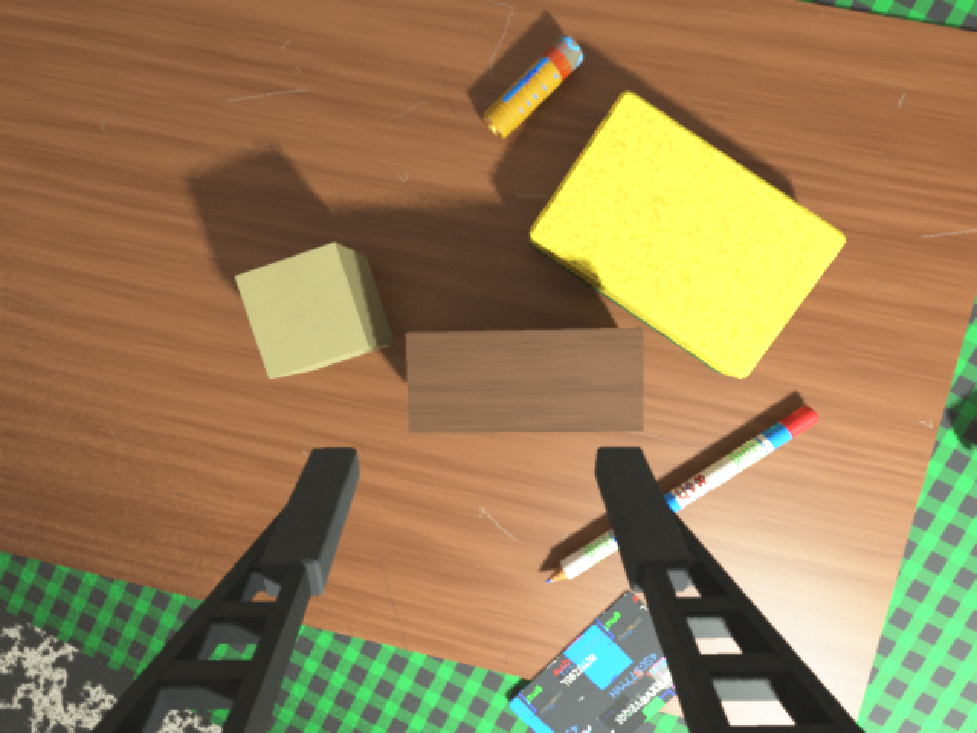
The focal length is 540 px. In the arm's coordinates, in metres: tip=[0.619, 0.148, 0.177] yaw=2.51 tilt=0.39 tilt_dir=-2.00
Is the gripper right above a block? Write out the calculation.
Block: pixel (525, 381)
Where the gripper would land: (499, 400)
Gap right in the image ≈ 0.010 m
Gap up in the image ≈ 0.008 m
Image right, in the arm's axes = (cos(yaw), sin(yaw)) = (cos(2.51), sin(2.51)) = (-0.807, 0.590)
Image up, in the arm's axes = (-sin(yaw), cos(yaw)) = (-0.590, -0.807)
Move = gap right × image right + gap up × image up = 0.010 × (-0.807, 0.590) + 0.008 × (-0.590, -0.807) = (-0.013, -0.001) m
Goal = tip + move = (0.619, 0.148) + (-0.013, -0.001) = (0.606, 0.147) m
Length of the move = √((-0.013)² + (-0.001)²) = 0.013 m
Lined up (within 0.02 m)? 0.013 < 0.02, so yes
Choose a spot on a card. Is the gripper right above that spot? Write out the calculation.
Card: pixel (602, 677)
Where the gripper would land: (499, 400)
Gap right in the image ≈ 0.049 m
Gap up in the image ≈ -0.145 m
Image right, in the arm's axes = (cos(yaw), sin(yaw)) = (cos(2.51), sin(2.51)) = (-0.807, 0.590)
Image up, in the arm's axes = (-sin(yaw), cos(yaw)) = (-0.590, -0.807)
Move = gap right × image right + gap up × image up = 0.049 × (-0.807, 0.590) + (-0.145) × (-0.590, -0.807) = (0.046, 0.146) m
Goal = tip + move = (0.619, 0.148) + (0.046, 0.146) = (0.665, 0.294) m
Length of the move = √(0.046² + 0.146²) = 0.153 m
Lined up (within 0.02 m)? 0.153 ≥ 0.02, so no
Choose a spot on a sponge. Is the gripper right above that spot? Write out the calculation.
Sponge: pixel (684, 237)
Where the gripper would land: (499, 400)
Gap right in the image ≈ 0.077 m
Gap up in the image ≈ 0.066 m
Image right, in the arm's axes = (cos(yaw), sin(yaw)) = (cos(2.51), sin(2.51)) = (-0.807, 0.590)
Image up, in the arm's axes = (-sin(yaw), cos(yaw)) = (-0.590, -0.807)
Move = gap right × image right + gap up × image up = 0.077 × (-0.807, 0.590) + 0.066 × (-0.590, -0.807) = (-0.101, -0.008) m
Goal = tip + move = (0.619, 0.148) + (-0.101, -0.008) = (0.518, 0.140) m
Length of the move = √((-0.101)² + (-0.008)²) = 0.101 m
Lined up (within 0.02 m)? 0.101 ≥ 0.02, so no
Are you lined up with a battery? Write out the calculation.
Battery: pixel (533, 87)
Where the gripper would land: (499, 400)
Gap right in the image ≈ 0.014 m
Gap up in the image ≈ 0.135 m
Image right, in the arm's axes = (cos(yaw), sin(yaw)) = (cos(2.51), sin(2.51)) = (-0.807, 0.590)
Image up, in the arm's axes = (-sin(yaw), cos(yaw)) = (-0.590, -0.807)
Move = gap right × image right + gap up × image up = 0.014 × (-0.807, 0.590) + 0.135 × (-0.590, -0.807) = (-0.091, -0.101) m
Goal = tip + move = (0.619, 0.148) + (-0.091, -0.101) = (0.528, 0.047) m
Length of the move = √((-0.091)² + (-0.101)²) = 0.136 m
Lined up (within 0.02 m)? 0.136 ≥ 0.02, so no
